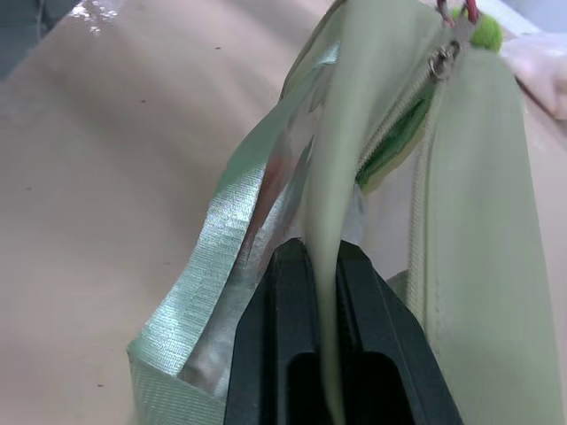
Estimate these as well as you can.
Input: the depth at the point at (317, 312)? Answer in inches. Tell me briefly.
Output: Looks like 2.6 in.
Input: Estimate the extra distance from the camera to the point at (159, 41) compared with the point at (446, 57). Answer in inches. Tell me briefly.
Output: It's 6.7 in deeper.
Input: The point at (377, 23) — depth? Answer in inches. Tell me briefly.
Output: I'd say 4.0 in.
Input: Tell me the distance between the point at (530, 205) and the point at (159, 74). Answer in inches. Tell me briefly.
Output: roughly 9.9 in
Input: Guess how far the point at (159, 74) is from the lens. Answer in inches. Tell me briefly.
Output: I'd say 10.4 in.
